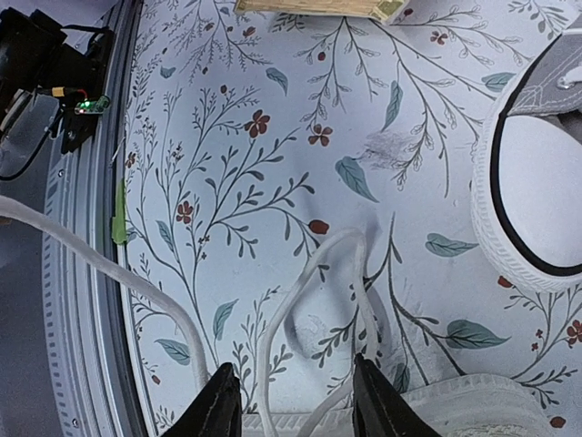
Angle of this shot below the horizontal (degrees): 64 deg
